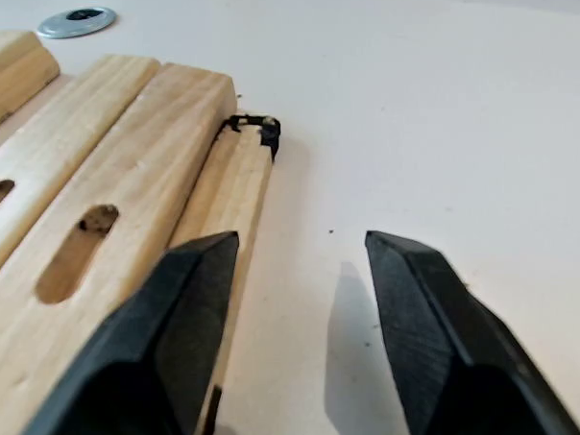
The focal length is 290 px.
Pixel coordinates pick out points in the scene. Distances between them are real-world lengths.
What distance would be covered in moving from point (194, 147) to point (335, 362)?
0.300ft

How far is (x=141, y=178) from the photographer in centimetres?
10.3

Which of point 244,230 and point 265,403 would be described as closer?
point 265,403

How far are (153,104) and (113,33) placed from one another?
0.145m

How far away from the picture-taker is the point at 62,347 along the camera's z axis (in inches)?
2.70

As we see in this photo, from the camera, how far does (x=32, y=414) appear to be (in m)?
0.060

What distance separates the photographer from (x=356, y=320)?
0.291 feet

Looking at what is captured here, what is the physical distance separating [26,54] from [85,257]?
140 millimetres

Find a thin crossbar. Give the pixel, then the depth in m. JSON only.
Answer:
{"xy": [243, 182], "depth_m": 0.121}

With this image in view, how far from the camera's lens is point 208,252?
78 millimetres

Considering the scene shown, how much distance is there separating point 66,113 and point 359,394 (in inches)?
5.89

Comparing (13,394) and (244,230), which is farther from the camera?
(244,230)

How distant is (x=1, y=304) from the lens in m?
0.073

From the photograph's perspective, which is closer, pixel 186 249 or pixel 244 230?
pixel 186 249

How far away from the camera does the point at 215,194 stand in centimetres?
11.6

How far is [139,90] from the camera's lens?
0.137m

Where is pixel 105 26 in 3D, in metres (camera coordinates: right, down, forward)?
(-0.139, -0.144, 0.227)

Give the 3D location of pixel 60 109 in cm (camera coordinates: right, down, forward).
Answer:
(-9.6, -4.5, 12.4)
